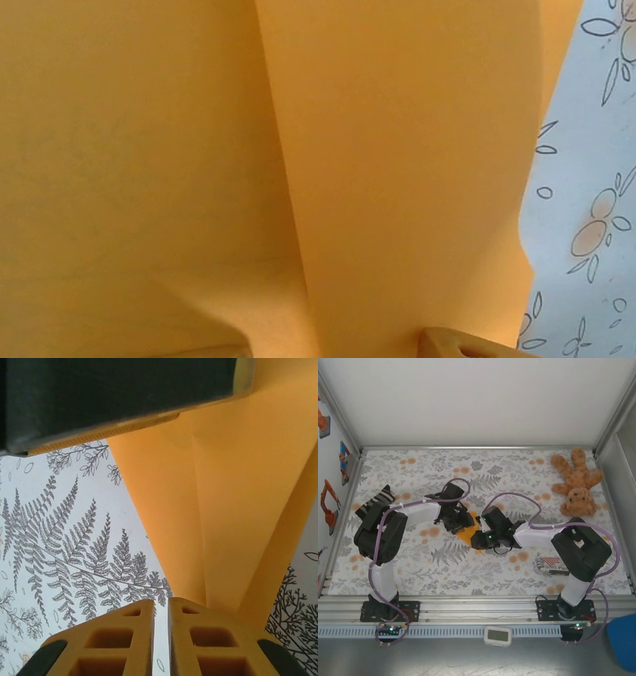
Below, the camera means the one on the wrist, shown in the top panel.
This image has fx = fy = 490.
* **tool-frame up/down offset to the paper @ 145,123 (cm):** up by 4.9
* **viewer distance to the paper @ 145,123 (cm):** 6.6
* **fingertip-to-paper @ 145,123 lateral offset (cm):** left by 2.4
